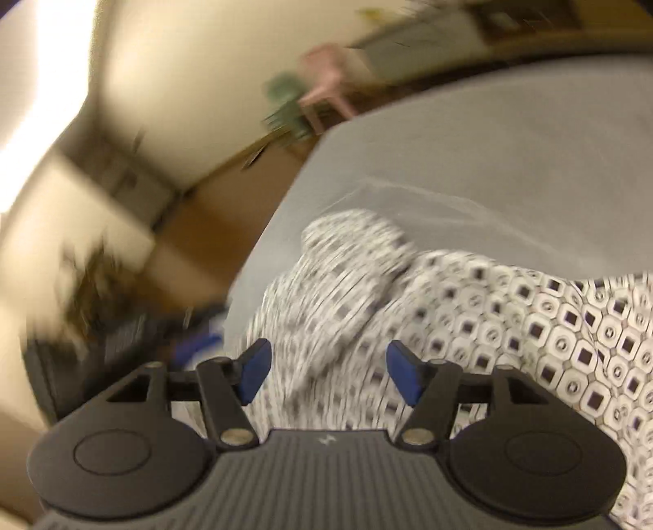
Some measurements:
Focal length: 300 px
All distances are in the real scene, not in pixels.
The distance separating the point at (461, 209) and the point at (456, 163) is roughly 0.2 ft.
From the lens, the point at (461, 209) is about 0.9 ft away.
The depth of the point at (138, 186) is 12.1 ft.
